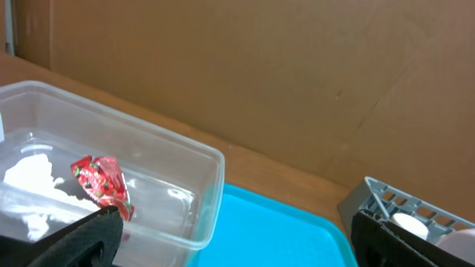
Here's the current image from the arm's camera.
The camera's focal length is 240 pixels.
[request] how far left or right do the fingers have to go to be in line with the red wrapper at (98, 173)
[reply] left 19.9 cm
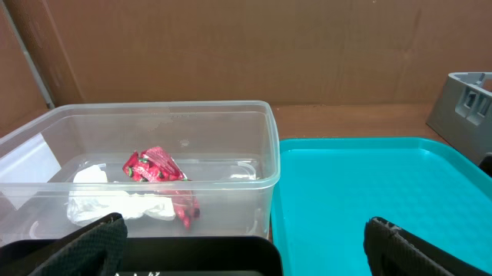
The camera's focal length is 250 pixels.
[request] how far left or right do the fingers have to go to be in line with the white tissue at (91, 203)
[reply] left 17.1 cm
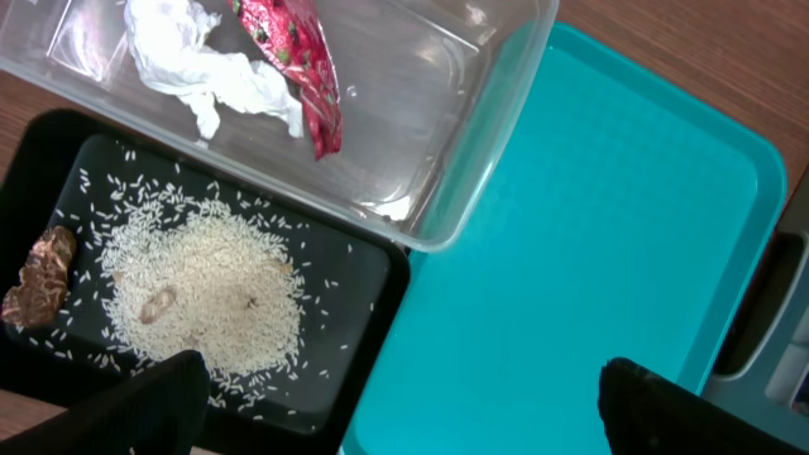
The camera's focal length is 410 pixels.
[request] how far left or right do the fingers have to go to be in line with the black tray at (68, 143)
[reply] left 24.0 cm
